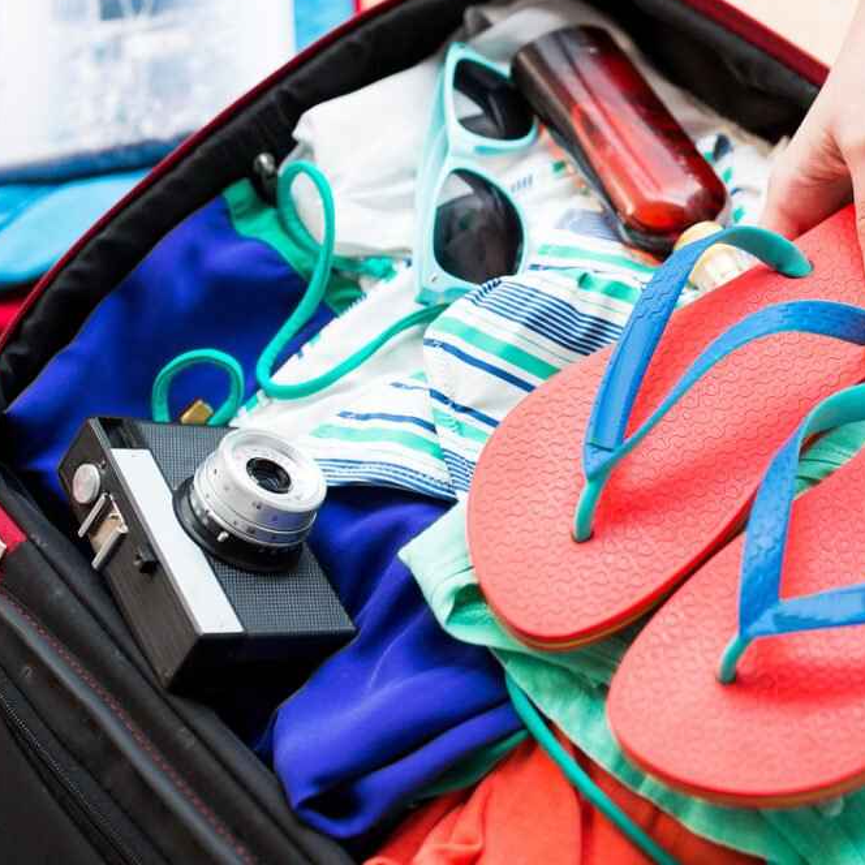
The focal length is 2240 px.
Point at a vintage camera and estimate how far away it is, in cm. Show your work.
Location: (205, 543)
Edge pixels: (85, 425), (319, 655)
Size in the image = √((319 − 85)² + (655 − 425)²) = 328 px
Real size ≈ 11.6 cm
Distance from the camera = focal length × real size ÷ size in the image = 2240 × 11.6 ÷ 328 = 79.2 cm
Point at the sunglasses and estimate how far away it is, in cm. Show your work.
Location: (467, 189)
Edge pixels: (457, 296), (480, 55)
Size in the image = √((480 − 457)² + (296 − 55)²) = 242 px
Real size ≈ 10.3 cm
Distance from the camera = focal length × real size ÷ size in the image = 2240 × 10.3 ÷ 242 = 95.3 cm
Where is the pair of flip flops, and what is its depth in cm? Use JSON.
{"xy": [818, 562], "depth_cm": 77.5}
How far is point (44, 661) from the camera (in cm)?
77.4
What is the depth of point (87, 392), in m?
0.881
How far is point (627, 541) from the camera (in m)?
0.782
